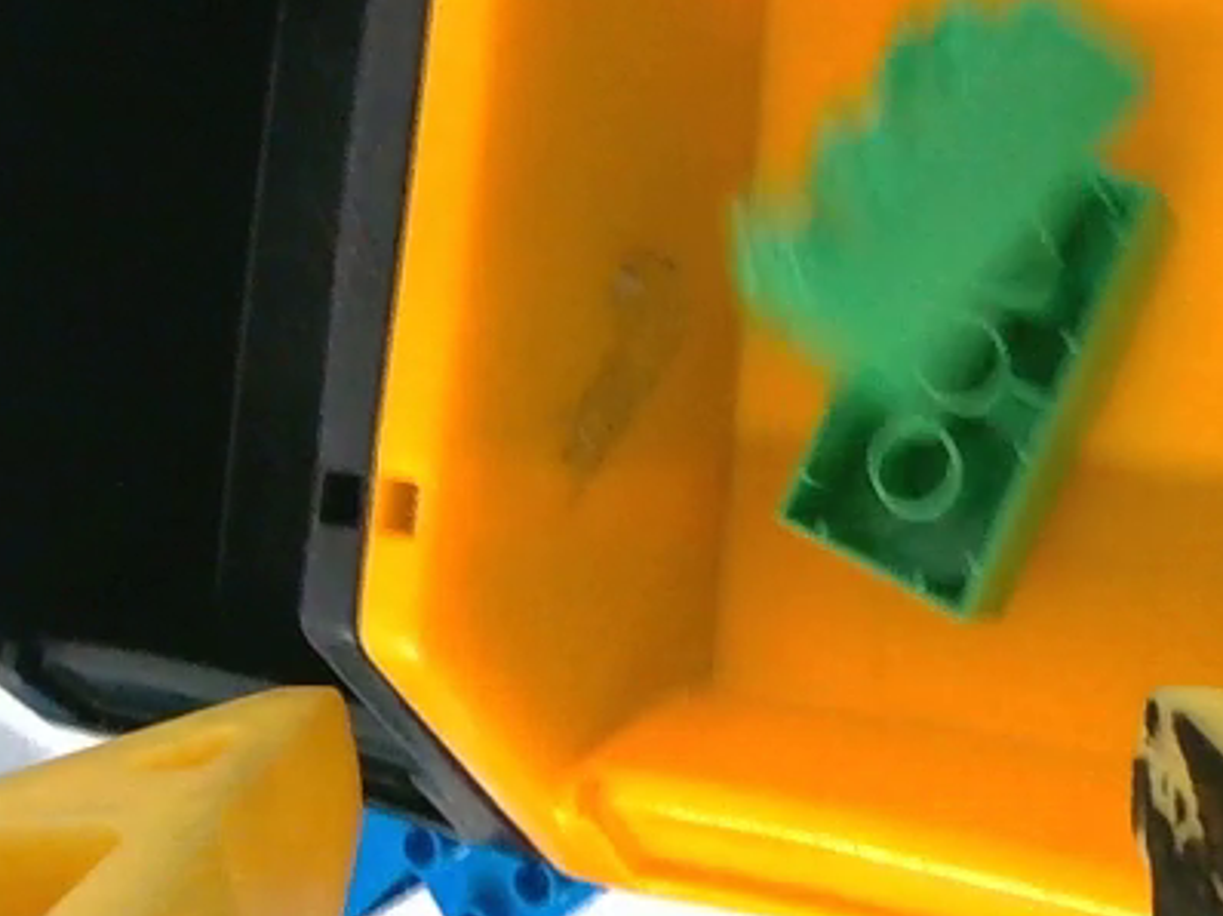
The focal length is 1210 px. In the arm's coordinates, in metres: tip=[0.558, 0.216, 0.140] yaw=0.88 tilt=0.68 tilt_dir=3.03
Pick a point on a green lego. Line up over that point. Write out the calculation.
Green lego: pixel (926, 484)
Where the gripper would land: (981, 598)
Offset right in the image: about -0.008 m
Offset up in the image: about 0.016 m
Image right, in the arm's axes = (cos(yaw), sin(yaw)) = (cos(0.88), sin(0.88)) = (0.637, 0.771)
Image up, in the arm's axes = (-sin(yaw), cos(yaw)) = (-0.771, 0.637)
Move = offset right * image right + offset up * image up = -0.008 * (0.637, 0.771) + 0.016 * (-0.771, 0.637) = (-0.017, 0.004) m
Target = tip + move = (0.558, 0.216) + (-0.017, 0.004) = (0.541, 0.220) m
Length of the move = sqrt((-0.017)^2 + 0.004^2) = 0.017 m
Lined up to begin with (within 0.02 m)? 0.017 < 0.02, so yes
